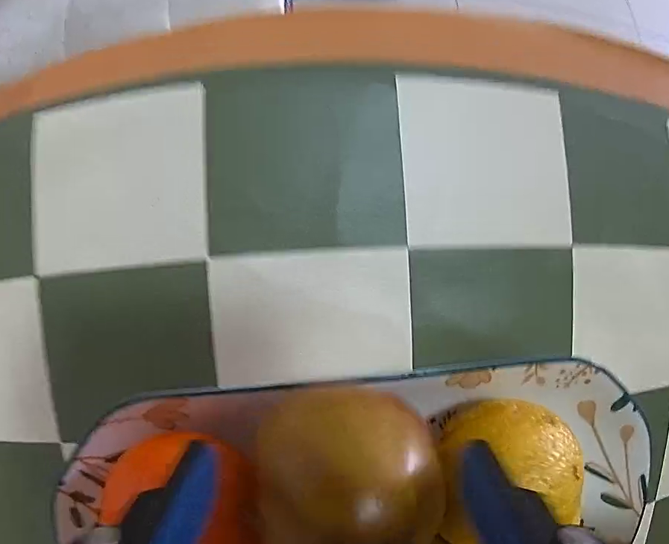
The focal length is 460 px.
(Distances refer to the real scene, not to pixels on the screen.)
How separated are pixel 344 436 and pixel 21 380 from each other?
15.4 centimetres

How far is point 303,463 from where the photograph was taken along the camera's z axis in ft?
0.37

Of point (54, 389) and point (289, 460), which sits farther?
point (54, 389)

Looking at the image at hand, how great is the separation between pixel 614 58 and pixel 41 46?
594 mm

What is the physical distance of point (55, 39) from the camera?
441 mm

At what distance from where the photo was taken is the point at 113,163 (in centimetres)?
17.0

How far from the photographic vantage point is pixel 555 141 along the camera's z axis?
18.8 cm

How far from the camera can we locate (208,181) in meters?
0.17

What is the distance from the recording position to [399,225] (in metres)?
0.18

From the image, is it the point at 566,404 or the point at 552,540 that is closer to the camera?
the point at 552,540

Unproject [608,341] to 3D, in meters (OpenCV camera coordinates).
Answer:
(0.134, 0.030, 0.193)

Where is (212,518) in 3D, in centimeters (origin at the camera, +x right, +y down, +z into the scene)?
(-3.9, 7.6, 12.5)

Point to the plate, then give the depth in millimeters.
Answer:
[612, 438], 174 millimeters

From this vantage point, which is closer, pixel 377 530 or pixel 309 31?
pixel 377 530

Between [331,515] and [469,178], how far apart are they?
0.462 ft

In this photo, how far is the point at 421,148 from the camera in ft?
0.60

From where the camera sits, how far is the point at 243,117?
0.574ft

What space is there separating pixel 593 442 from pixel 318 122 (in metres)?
0.19

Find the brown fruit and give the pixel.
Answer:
[349,486]
